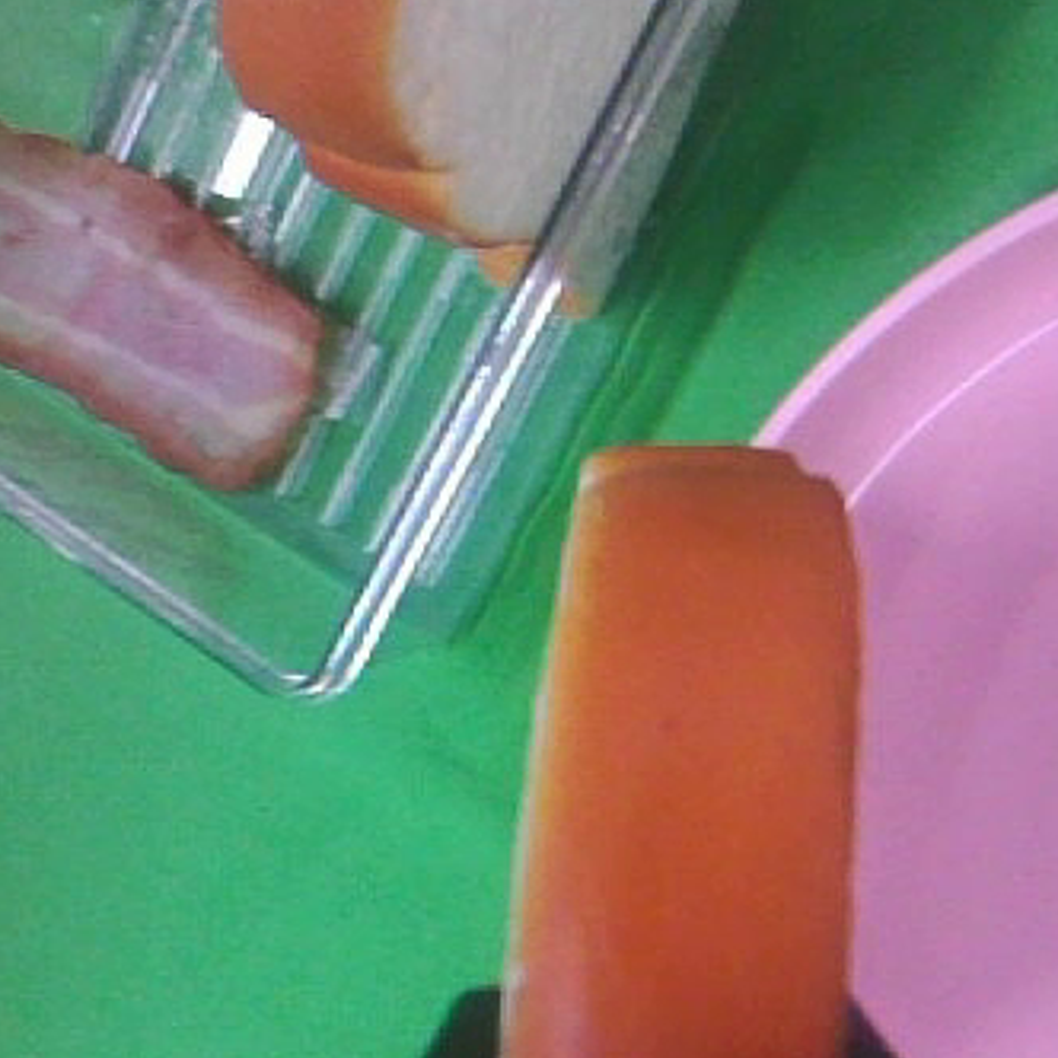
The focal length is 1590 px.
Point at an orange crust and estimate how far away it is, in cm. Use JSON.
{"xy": [677, 1018], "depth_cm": 8.9}
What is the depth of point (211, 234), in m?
0.282
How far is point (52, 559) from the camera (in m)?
0.308
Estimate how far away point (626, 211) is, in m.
0.241
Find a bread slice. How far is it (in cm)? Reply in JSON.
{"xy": [473, 84], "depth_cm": 17.1}
